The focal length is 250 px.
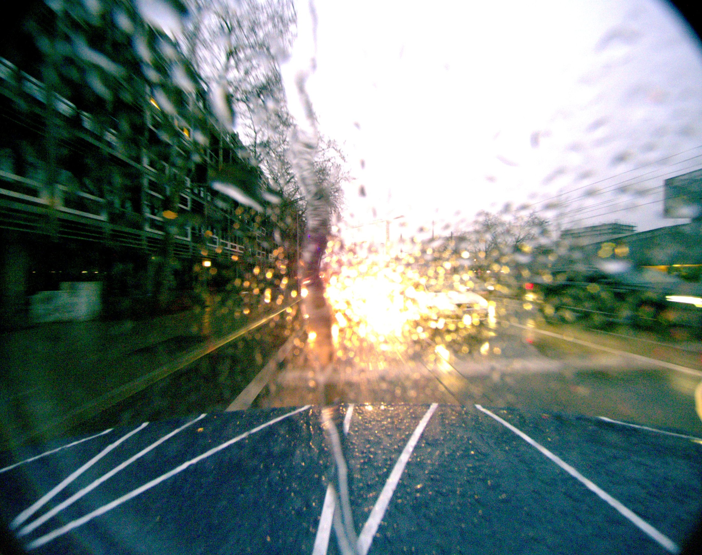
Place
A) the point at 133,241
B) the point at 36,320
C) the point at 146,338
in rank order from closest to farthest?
1. the point at 146,338
2. the point at 36,320
3. the point at 133,241

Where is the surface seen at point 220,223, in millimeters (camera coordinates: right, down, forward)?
(-13532, -5772, 25340)

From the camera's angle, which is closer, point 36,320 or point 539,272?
point 36,320

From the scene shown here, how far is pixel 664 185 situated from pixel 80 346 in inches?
2146

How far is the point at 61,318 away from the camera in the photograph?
788 cm

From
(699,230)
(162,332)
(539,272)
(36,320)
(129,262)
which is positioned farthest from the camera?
(539,272)

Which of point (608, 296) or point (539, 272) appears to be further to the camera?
point (539, 272)

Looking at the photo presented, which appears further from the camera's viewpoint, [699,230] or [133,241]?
[699,230]

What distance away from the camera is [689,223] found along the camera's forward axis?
95.9ft

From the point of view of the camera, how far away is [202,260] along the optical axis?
25.0 m

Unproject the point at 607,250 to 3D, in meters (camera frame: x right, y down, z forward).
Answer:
(39.96, -4.65, 38.54)

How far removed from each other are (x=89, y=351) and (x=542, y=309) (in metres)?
13.1

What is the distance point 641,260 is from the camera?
34075 mm

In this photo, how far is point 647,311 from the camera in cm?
577

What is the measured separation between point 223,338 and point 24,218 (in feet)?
34.2

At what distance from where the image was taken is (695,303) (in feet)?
17.2

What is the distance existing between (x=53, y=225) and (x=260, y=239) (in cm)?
3264

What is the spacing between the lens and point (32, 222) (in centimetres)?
1058

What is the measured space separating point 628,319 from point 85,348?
1315cm

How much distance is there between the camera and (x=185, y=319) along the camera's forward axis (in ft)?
31.4

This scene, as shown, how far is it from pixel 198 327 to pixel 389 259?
154 ft

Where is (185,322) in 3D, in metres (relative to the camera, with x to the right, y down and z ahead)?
(-5.97, 1.52, 8.84)

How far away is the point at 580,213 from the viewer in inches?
498
